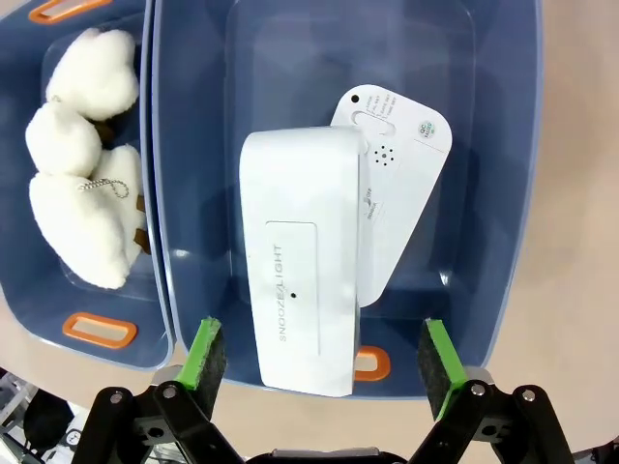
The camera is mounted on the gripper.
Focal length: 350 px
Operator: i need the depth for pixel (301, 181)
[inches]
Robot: 5.3 in
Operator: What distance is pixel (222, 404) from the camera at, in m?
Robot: 0.359 m
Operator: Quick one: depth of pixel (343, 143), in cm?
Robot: 13.1 cm
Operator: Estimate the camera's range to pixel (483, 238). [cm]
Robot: 20.9 cm
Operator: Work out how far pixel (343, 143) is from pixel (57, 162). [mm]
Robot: 197 mm
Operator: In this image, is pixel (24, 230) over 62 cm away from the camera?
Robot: no
